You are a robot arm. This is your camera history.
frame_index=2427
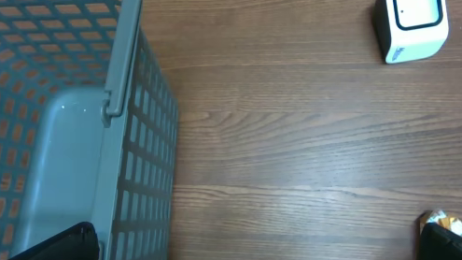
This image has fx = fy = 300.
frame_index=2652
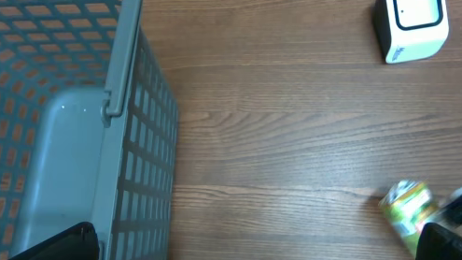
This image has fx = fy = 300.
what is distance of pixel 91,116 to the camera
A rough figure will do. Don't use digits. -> Fifty-four centimetres.
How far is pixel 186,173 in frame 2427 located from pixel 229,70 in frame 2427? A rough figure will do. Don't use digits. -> Nineteen centimetres.
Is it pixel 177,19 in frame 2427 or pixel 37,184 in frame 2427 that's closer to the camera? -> Pixel 37,184 in frame 2427.
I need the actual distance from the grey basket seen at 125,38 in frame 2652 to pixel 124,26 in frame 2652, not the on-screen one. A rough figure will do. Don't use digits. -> One centimetre.
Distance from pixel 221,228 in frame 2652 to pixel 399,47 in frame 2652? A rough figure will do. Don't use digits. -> Forty centimetres.
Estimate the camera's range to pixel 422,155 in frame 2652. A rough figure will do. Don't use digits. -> Forty-five centimetres.
